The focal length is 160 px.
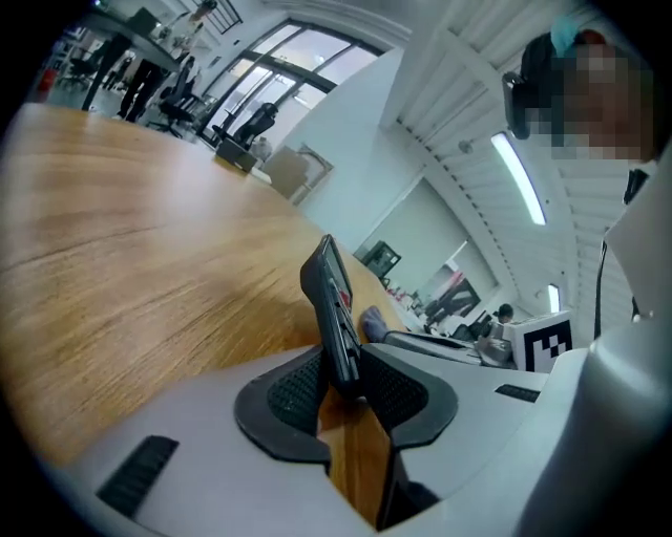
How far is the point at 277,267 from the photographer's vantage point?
8.89 inches

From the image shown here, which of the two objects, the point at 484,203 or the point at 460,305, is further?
the point at 460,305

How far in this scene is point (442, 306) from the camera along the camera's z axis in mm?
3434

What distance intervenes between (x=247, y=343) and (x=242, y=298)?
47mm

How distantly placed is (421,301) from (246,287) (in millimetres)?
3877

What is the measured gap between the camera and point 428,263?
3116mm

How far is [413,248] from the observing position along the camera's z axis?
9.886 ft

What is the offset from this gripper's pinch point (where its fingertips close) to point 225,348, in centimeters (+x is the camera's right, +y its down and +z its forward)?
(-8.8, 0.3, -2.1)

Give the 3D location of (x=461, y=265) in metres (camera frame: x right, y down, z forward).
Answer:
(2.744, -0.023, 3.118)

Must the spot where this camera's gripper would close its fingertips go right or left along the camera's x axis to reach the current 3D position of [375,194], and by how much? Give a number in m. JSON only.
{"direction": "right", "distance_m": 0.603}

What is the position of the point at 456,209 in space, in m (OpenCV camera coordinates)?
(2.265, -1.134, 2.626)

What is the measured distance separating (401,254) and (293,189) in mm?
2331

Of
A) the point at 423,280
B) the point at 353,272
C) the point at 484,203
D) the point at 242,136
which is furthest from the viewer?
the point at 423,280

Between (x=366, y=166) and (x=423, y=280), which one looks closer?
(x=366, y=166)

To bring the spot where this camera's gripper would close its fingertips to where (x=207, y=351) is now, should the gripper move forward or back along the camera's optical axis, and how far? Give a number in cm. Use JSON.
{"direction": "back", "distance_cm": 3.2}

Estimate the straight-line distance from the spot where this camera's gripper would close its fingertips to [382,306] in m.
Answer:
0.404

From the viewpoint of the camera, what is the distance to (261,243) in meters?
0.246

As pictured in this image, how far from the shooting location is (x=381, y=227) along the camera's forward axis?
2.885 metres

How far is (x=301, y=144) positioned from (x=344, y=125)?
32.93 inches

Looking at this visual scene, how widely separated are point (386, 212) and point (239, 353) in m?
2.975

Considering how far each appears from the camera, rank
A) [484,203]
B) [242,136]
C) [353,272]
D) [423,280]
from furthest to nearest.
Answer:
[423,280]
[484,203]
[242,136]
[353,272]

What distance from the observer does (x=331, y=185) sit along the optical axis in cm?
257.5

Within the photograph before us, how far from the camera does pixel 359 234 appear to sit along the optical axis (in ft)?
9.311

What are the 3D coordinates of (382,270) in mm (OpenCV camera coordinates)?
(669, 51, 2479)

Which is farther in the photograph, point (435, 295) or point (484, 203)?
point (435, 295)

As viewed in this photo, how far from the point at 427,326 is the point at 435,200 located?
2.641 meters

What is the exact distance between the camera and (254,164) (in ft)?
1.960
